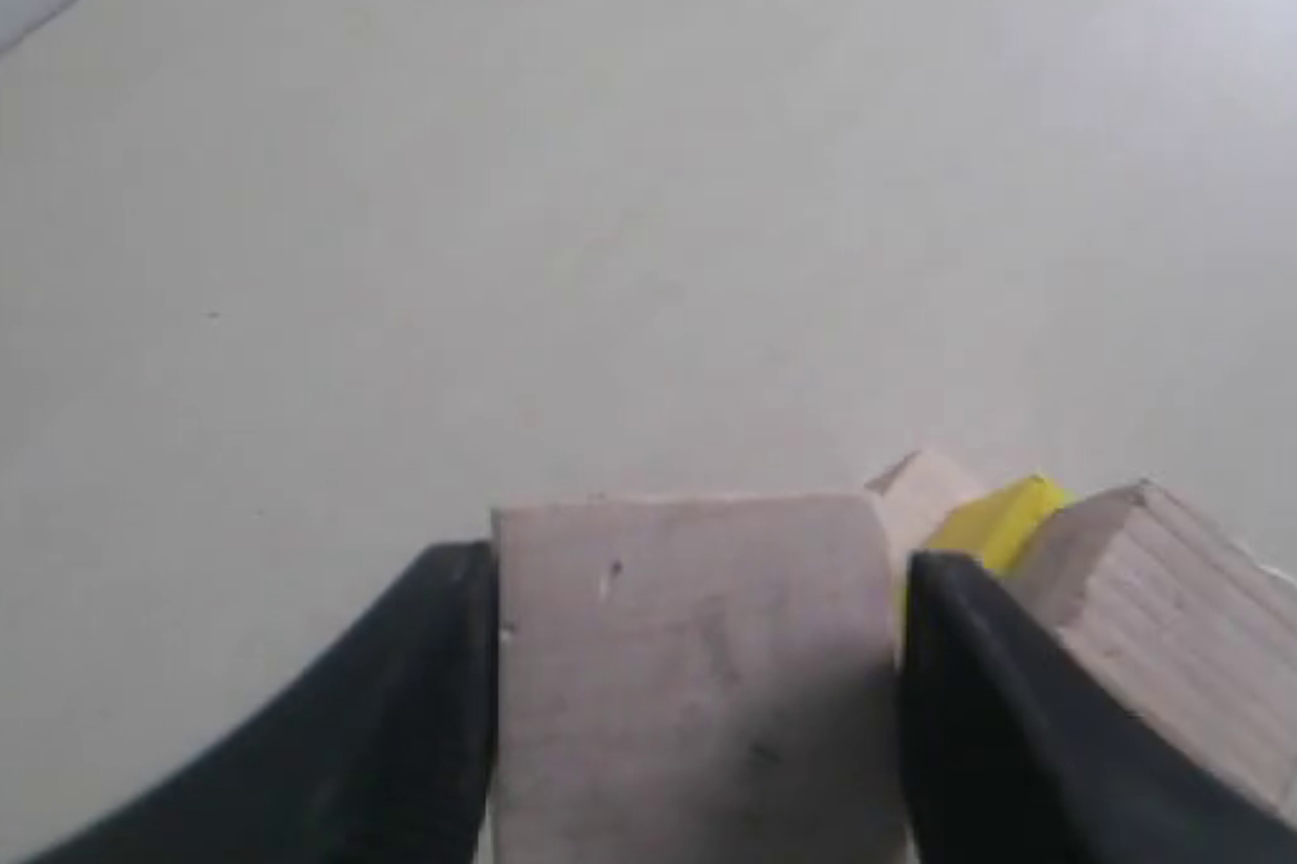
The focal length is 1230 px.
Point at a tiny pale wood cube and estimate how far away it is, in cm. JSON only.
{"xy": [772, 775], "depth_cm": 7.8}
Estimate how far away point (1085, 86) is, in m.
0.490
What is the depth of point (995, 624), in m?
0.101
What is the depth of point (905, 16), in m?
0.492
